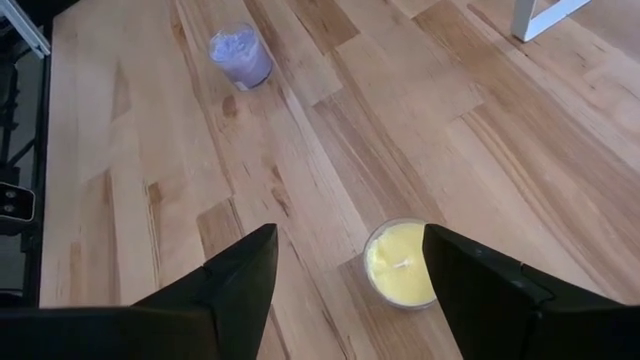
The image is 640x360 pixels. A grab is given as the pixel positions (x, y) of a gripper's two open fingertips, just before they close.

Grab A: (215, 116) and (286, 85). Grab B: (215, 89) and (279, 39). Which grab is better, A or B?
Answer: B

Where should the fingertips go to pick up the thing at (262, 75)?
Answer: [[219, 84], [274, 43]]

